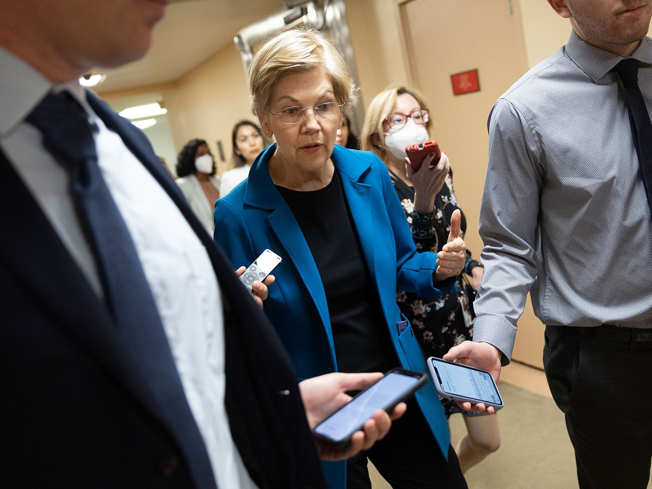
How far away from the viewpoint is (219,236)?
67.1 inches

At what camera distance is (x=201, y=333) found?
798 millimetres

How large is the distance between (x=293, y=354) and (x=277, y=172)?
1.86 ft

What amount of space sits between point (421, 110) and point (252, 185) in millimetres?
1420

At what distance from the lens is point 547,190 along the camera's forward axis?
5.43 ft

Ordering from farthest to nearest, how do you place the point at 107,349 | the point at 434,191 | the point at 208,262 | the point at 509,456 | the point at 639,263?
the point at 509,456 > the point at 434,191 > the point at 639,263 > the point at 208,262 > the point at 107,349

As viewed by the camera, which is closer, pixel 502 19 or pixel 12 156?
pixel 12 156

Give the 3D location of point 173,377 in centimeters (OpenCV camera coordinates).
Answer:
(-18, 16, 70)

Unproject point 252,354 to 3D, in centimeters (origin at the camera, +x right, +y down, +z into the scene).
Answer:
(-11, 17, 91)

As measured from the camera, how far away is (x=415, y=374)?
3.84 ft

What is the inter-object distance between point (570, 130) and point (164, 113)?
1115cm

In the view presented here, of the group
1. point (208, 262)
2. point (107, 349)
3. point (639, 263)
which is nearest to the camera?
point (107, 349)

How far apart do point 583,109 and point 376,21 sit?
3.33 m

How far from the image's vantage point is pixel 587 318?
1.60 meters

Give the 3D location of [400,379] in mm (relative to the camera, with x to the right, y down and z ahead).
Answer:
(148, 268, 1175)

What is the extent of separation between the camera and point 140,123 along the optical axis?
12094 mm

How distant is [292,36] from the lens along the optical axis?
1743mm

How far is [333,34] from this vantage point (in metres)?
5.05

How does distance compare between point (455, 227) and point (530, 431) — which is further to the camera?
point (530, 431)

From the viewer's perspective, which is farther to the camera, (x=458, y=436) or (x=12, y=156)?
(x=458, y=436)

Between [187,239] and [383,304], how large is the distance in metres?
0.93

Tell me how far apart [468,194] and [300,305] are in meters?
2.78

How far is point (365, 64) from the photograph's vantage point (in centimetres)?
492
